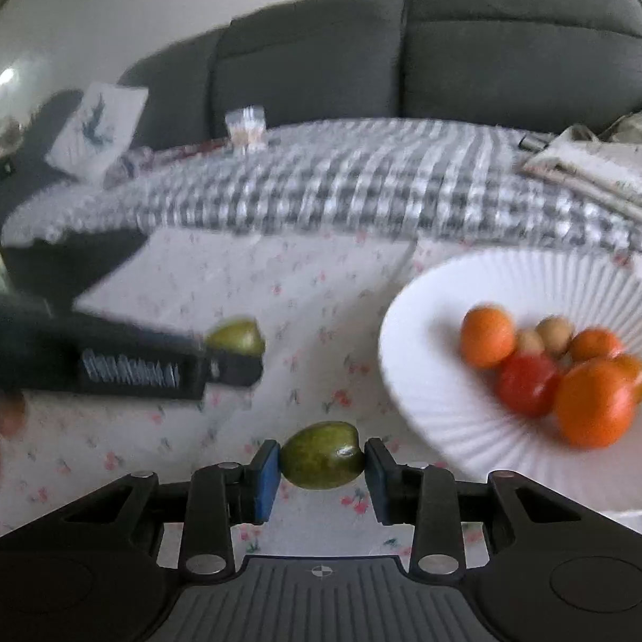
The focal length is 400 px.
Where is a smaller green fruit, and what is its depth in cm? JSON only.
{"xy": [241, 336], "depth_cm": 19.3}
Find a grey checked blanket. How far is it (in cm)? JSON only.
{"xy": [397, 178], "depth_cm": 40.0}
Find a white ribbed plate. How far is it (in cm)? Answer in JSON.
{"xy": [433, 300], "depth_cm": 24.5}
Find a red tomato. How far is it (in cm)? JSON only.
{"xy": [527, 382], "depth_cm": 18.2}
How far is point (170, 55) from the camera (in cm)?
101.5
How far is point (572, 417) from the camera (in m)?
0.156
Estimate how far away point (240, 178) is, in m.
0.487
